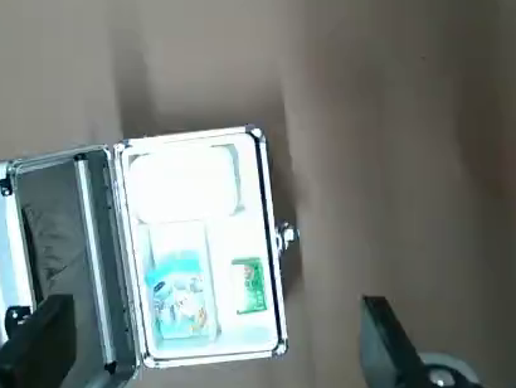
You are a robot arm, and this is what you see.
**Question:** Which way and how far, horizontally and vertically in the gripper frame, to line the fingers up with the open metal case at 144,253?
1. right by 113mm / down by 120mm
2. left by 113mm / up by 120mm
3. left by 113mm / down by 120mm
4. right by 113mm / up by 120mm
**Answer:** 3.

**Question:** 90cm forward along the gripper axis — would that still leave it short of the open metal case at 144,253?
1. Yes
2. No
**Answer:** 2.

